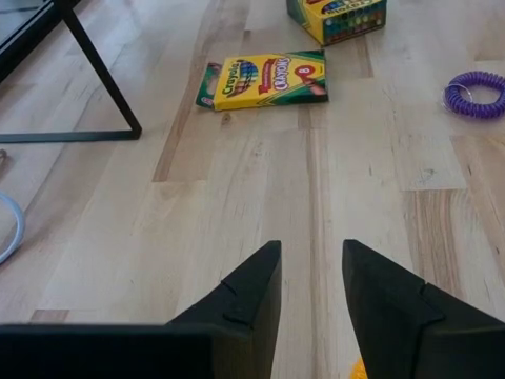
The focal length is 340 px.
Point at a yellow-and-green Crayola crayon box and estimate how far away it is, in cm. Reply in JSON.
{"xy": [270, 79], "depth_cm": 29.9}
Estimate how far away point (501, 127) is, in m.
0.24
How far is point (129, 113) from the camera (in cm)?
27.4
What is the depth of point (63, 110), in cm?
33.0
